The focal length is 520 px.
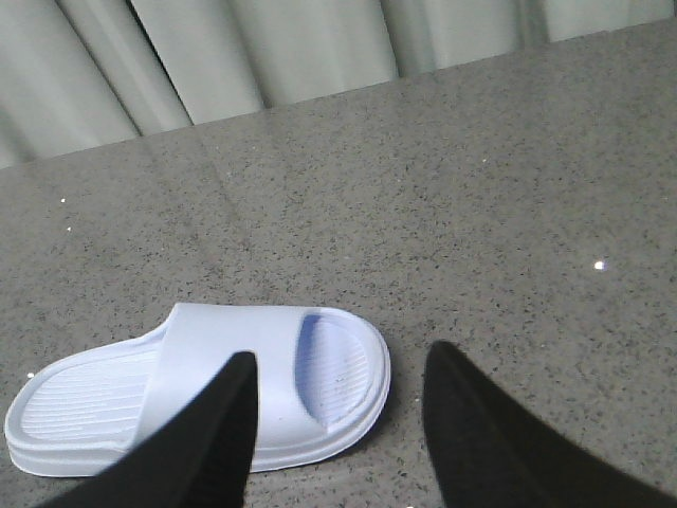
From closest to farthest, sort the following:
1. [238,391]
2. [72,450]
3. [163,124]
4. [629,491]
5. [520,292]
[629,491], [238,391], [72,450], [520,292], [163,124]

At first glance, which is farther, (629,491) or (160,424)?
(160,424)

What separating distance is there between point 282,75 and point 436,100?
0.200 m

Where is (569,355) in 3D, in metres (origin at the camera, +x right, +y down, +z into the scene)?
(0.124, 0.061, 0.284)

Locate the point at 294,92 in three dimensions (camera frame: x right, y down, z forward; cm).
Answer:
(-5.9, -18.6, 64.2)

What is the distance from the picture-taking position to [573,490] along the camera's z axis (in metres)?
0.062

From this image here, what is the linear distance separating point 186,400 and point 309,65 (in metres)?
0.458

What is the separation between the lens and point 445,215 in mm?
399

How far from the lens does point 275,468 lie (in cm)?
27.6

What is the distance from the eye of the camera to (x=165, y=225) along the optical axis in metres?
0.493

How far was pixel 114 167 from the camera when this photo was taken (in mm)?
617

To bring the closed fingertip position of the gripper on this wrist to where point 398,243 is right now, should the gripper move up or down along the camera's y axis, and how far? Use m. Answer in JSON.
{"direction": "up", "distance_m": 0.031}

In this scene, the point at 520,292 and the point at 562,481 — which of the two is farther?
the point at 520,292

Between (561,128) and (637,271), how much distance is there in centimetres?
17.5

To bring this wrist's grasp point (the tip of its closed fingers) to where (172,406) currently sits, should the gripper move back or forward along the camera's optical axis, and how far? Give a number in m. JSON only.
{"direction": "forward", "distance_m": 0.147}

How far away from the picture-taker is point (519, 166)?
42.1cm

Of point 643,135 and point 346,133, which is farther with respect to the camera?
point 346,133

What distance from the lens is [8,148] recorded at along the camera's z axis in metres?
0.699

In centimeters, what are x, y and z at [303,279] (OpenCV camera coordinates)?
(-3.0, 2.7, 38.6)

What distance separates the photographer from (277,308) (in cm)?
31.5

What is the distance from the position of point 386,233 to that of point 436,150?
11.5 cm

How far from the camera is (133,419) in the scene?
0.972 feet

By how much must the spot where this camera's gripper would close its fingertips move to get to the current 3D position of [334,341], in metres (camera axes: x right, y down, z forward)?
(-0.005, 0.027, 0.195)

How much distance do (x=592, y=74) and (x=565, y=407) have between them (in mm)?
363

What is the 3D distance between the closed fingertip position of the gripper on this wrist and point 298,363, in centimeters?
17.4

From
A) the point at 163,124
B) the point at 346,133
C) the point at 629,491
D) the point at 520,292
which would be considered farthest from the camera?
the point at 163,124

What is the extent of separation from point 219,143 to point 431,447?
53.9 cm
